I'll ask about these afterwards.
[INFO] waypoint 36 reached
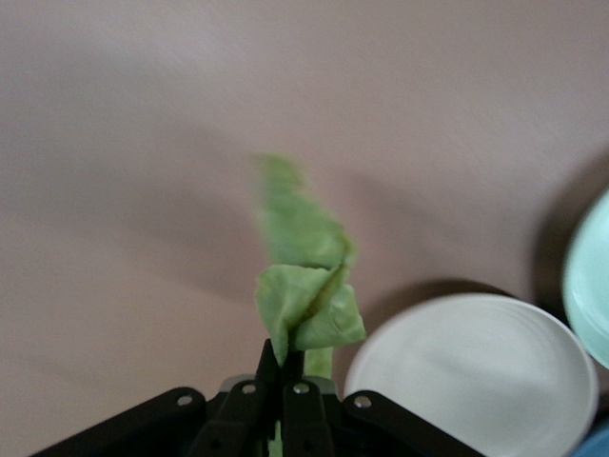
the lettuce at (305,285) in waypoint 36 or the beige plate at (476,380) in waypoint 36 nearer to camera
lettuce
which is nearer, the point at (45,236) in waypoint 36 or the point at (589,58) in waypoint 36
point at (589,58) in waypoint 36
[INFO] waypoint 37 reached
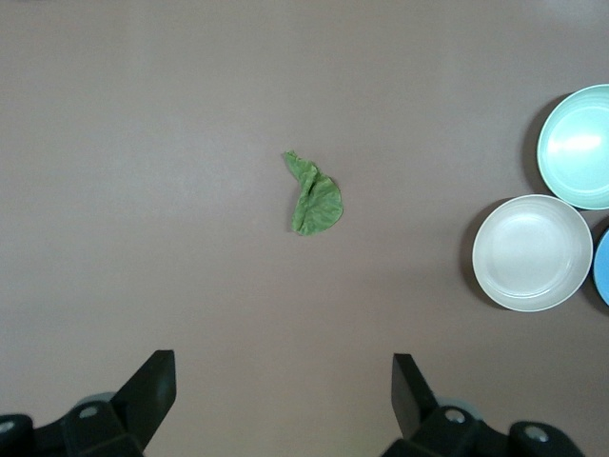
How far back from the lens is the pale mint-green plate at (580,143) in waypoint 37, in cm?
60.7
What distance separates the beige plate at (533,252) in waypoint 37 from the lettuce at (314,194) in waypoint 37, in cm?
38.8
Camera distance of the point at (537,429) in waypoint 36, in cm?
31.8
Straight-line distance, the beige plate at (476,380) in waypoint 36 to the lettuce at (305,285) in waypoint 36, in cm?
24.4
